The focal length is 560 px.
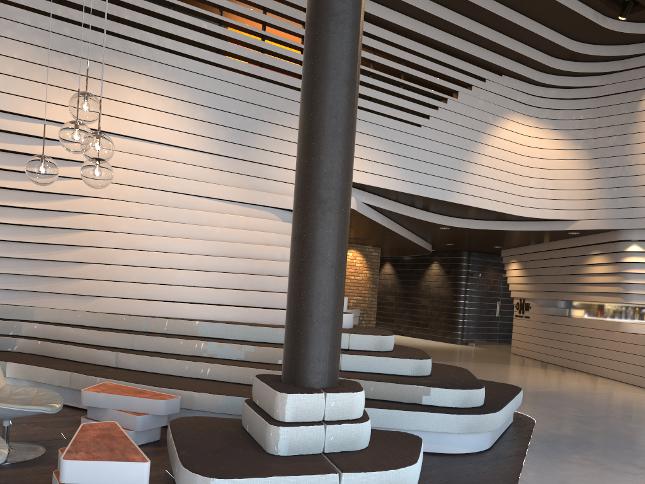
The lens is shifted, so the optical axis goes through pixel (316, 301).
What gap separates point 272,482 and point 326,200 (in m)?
1.69

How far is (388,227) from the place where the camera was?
1019 cm

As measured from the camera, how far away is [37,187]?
5.91 meters

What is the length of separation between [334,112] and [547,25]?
726cm

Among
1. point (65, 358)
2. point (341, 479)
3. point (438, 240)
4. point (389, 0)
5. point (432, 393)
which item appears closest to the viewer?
point (341, 479)

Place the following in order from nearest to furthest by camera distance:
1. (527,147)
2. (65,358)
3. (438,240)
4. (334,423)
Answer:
(334,423), (65,358), (527,147), (438,240)

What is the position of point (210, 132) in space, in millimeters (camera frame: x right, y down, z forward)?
(-1274, -2049, 6717)

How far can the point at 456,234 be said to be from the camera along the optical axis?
39.3 feet

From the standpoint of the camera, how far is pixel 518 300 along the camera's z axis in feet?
46.5

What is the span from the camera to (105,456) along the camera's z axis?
2.95 m

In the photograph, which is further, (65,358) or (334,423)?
(65,358)

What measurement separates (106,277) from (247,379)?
6.97 ft

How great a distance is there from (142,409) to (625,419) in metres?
5.66

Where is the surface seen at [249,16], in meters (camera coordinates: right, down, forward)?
(-0.84, -3.60, 7.00)

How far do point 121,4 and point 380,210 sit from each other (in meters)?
4.81

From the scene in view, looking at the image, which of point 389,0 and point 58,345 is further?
point 389,0

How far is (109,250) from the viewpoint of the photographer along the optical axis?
20.1 ft

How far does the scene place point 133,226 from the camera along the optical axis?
6.22m

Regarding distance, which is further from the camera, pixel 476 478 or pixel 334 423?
pixel 476 478

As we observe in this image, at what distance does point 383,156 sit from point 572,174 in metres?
4.05

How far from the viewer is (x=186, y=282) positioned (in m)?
6.15

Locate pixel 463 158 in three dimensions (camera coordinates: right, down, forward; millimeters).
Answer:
(2418, -2358, 9122)

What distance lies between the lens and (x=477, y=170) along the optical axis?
931cm
